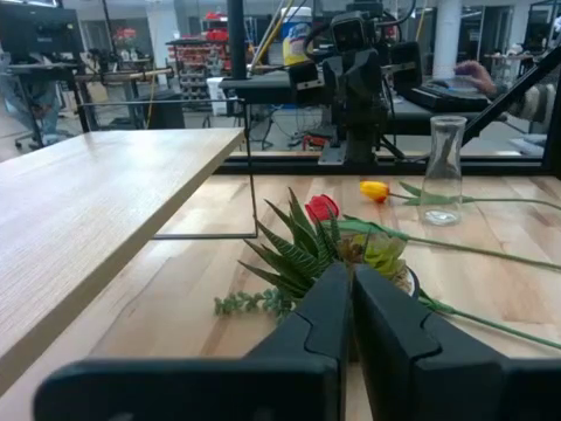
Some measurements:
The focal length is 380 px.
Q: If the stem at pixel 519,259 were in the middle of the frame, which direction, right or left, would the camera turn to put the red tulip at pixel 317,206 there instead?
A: left
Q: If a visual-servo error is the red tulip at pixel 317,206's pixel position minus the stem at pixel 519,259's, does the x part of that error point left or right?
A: left
